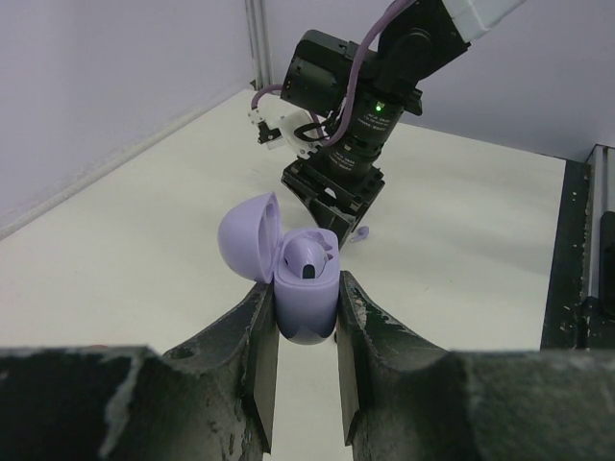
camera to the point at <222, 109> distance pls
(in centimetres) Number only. 83
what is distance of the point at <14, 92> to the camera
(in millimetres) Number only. 505
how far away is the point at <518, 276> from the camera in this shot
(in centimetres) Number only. 47
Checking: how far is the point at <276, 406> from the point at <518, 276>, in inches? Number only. 13
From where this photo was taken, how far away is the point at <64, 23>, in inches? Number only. 21
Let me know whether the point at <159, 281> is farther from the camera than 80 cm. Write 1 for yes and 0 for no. 0
